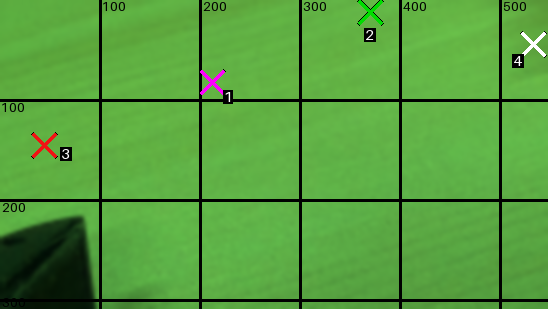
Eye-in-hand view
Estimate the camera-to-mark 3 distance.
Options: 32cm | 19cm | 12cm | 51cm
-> 12cm
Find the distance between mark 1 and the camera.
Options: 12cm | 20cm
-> 12cm
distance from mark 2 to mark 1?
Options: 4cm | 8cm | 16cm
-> 4cm
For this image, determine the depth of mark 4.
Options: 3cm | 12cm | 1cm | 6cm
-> 12cm
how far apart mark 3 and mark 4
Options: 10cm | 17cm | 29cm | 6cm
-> 10cm
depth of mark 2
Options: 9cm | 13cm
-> 13cm
